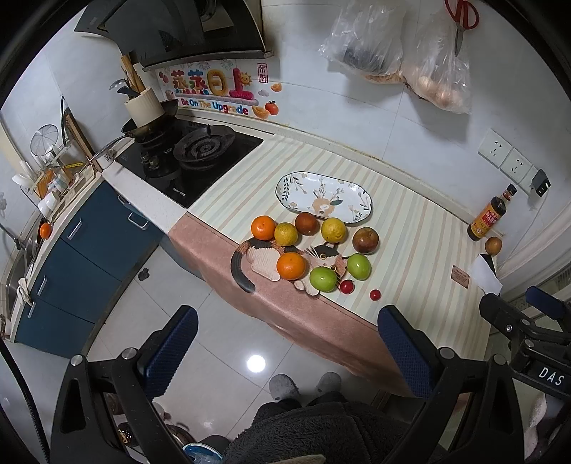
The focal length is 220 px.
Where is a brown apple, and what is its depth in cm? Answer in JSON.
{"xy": [365, 240], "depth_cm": 49.6}
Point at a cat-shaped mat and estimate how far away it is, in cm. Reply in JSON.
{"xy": [260, 255], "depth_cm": 53.8}
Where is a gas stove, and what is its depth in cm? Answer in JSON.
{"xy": [192, 157], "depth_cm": 71.7}
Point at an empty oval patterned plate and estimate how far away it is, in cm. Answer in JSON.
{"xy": [323, 196], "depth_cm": 62.2}
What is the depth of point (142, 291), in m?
1.279
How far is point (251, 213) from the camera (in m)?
0.605
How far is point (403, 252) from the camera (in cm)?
53.3
